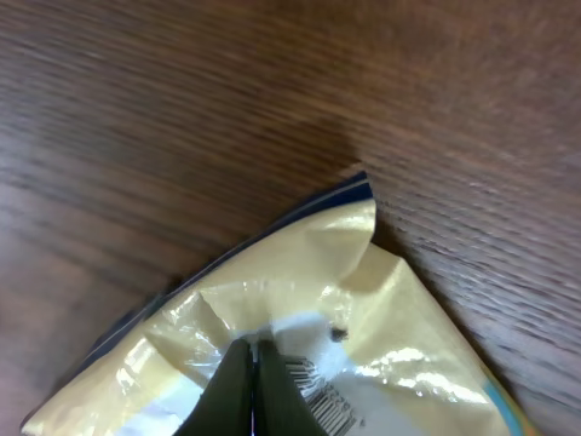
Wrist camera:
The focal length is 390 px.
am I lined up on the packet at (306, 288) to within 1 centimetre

no

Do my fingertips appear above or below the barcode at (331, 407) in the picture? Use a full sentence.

The fingertips appear above the barcode at (331, 407) in the picture.

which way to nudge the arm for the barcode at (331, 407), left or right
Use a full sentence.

To line up with the barcode at (331, 407), the gripper must shift right.

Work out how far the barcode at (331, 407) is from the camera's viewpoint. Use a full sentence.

The barcode at (331, 407) lies at roughly 10.1 centimetres from the camera.

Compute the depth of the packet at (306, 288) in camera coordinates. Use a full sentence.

The camera's distance to the packet at (306, 288) comes out to 9.0 centimetres.

